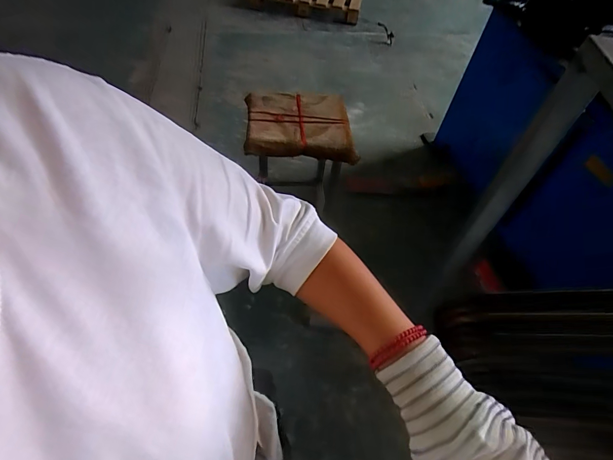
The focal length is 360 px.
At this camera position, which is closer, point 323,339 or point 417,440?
point 417,440

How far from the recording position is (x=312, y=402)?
1.318 metres

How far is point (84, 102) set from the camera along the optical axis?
0.583 ft

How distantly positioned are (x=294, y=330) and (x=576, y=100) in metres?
1.174

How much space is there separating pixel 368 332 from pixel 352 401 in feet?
3.758

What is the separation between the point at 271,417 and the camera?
37.7 centimetres

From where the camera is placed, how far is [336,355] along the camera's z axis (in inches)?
55.52

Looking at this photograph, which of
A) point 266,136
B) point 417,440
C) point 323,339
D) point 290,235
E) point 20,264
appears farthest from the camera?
point 323,339

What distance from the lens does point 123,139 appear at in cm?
19.3

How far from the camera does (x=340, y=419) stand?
1.279m

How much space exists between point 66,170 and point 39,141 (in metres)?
0.016

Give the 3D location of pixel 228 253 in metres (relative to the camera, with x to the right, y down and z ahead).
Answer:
(-0.058, 0.017, 0.265)

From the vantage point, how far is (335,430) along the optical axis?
4.128 feet

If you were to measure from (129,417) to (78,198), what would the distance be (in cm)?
10.9

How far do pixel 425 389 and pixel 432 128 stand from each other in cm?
225.6

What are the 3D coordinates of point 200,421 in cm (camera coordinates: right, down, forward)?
(-6.3, 11.4, 21.3)

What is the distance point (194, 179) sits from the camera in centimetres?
24.4

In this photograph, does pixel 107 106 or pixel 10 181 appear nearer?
pixel 10 181

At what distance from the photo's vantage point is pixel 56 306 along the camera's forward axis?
15.6 cm

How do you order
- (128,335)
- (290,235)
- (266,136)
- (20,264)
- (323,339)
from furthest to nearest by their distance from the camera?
(323,339) → (266,136) → (290,235) → (128,335) → (20,264)

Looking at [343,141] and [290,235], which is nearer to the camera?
[290,235]

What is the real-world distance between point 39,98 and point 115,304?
10.1 cm

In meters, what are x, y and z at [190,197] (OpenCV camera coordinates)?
(-0.078, -0.022, 0.240)
